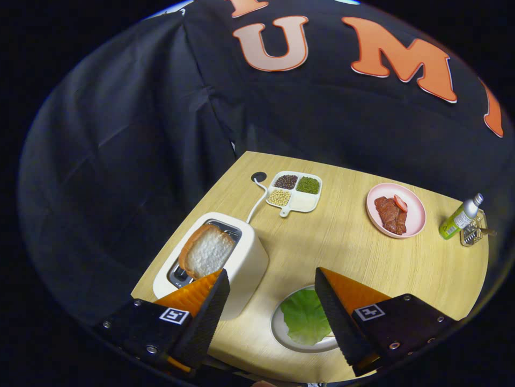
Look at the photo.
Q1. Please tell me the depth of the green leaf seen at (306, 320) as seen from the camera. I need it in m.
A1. 0.258 metres

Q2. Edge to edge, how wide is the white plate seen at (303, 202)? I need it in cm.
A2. 15.6 centimetres

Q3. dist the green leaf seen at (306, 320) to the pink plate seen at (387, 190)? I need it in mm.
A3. 483 millimetres

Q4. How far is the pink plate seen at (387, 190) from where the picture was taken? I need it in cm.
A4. 48.0 centimetres

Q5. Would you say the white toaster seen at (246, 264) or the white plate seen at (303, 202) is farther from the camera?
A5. the white plate

